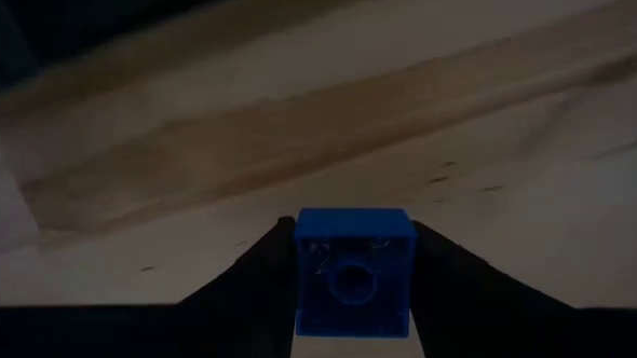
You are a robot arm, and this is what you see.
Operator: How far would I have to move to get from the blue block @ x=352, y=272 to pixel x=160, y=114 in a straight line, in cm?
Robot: About 9.1 cm apart.
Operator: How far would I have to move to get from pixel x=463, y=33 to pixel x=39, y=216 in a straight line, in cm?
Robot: About 17.5 cm apart.
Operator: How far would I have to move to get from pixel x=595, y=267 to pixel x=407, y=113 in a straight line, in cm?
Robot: About 9.4 cm apart.
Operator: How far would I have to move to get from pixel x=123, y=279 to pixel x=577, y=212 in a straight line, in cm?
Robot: About 17.9 cm apart.
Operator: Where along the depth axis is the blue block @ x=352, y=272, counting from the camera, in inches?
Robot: Maybe 3.5 in.
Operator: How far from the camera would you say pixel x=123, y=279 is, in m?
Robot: The depth is 0.144 m.
